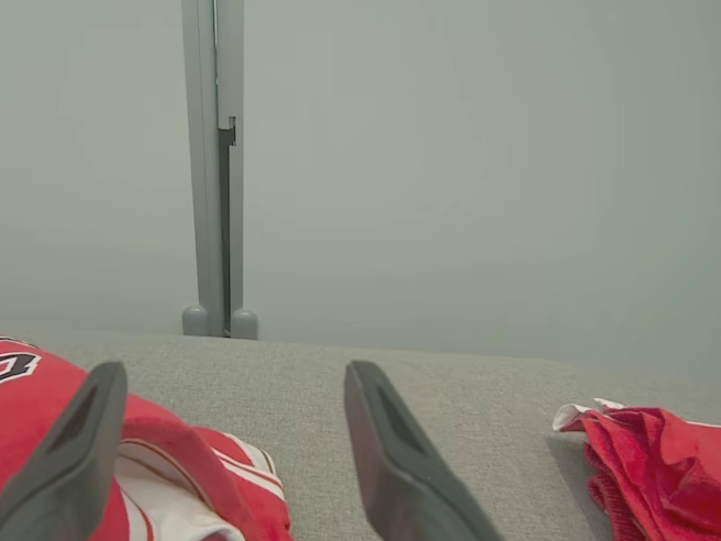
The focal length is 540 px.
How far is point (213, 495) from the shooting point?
0.184m

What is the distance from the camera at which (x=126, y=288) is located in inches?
29.51

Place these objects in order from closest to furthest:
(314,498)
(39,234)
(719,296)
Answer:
(314,498)
(39,234)
(719,296)

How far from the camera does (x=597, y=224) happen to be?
74.5 cm

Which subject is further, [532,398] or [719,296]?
[719,296]

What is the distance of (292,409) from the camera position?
0.355m

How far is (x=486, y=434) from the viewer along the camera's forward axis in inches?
14.19

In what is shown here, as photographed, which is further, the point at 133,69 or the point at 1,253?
the point at 1,253

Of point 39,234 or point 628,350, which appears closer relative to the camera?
point 39,234

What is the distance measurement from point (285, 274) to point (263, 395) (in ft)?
1.304

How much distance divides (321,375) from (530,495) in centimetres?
15.9

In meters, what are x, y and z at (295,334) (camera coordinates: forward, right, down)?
(0.787, -0.094, 0.093)

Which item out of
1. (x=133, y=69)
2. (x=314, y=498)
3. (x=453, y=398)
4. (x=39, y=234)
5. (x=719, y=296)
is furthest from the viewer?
(x=719, y=296)

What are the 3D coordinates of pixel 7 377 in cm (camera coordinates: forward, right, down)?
(16.5, -12.2, 3.7)

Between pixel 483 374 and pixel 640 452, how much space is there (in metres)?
0.150

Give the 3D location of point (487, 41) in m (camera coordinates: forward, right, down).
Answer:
(0.659, 0.129, -0.244)

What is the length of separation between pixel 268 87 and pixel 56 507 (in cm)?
65.0

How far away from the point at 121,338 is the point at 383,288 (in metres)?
0.407

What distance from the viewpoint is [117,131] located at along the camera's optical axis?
0.665 meters

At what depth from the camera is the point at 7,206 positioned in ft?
2.261

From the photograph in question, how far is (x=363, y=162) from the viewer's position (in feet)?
2.296

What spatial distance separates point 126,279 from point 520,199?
1.738 feet

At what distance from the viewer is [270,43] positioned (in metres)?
0.643
